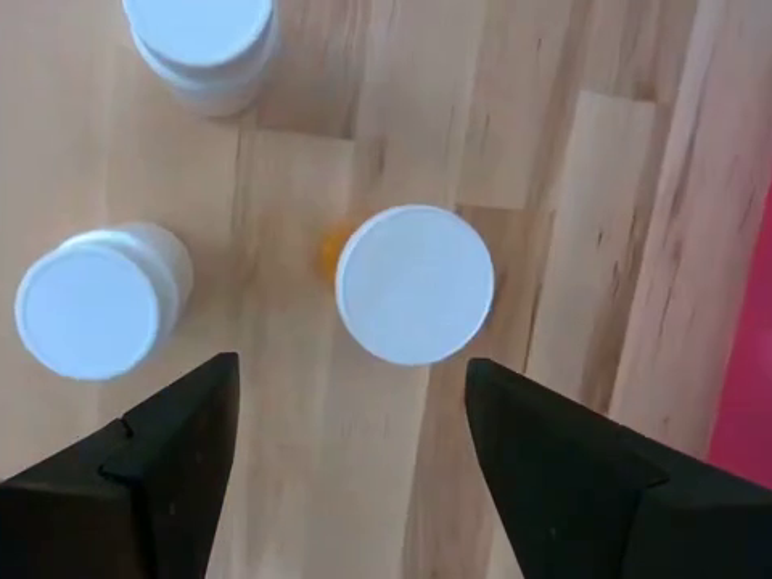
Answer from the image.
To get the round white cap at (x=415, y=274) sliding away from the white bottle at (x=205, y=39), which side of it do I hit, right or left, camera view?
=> left
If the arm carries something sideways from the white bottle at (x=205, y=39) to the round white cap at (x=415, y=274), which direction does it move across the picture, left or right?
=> right
